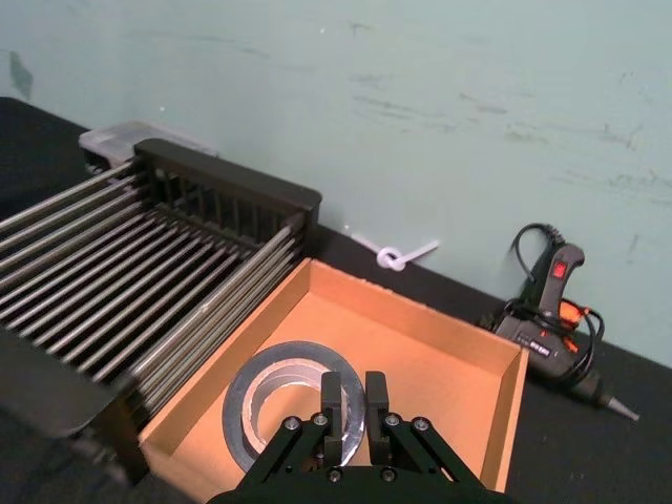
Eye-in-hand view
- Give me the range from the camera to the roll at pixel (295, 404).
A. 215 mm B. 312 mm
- B. 312 mm
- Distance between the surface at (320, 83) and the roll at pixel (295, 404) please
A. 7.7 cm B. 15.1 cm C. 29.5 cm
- C. 29.5 cm
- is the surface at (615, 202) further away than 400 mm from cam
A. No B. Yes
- A. No
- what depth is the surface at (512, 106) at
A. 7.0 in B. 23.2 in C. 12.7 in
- C. 12.7 in
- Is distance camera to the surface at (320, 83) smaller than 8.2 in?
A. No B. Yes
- A. No
